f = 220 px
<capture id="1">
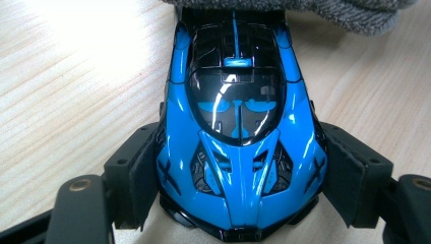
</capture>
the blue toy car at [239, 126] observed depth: 8.0 cm
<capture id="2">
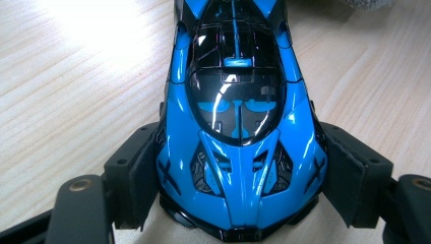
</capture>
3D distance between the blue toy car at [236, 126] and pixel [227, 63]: 2.5 cm
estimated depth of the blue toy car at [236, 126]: 8.0 cm
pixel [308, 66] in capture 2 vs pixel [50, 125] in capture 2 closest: pixel [50, 125] in capture 2
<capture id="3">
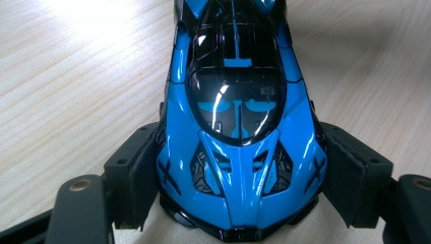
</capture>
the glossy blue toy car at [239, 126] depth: 8.0 cm
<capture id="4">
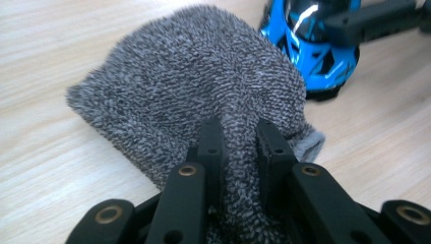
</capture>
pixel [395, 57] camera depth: 17.6 cm
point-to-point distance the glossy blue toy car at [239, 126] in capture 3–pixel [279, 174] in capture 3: 2.1 cm
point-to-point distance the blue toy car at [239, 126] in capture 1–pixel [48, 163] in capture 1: 9.5 cm
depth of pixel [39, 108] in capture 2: 12.2 cm
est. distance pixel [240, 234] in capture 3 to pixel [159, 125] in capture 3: 4.7 cm
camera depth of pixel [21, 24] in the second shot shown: 15.8 cm
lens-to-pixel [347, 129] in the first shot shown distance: 11.6 cm
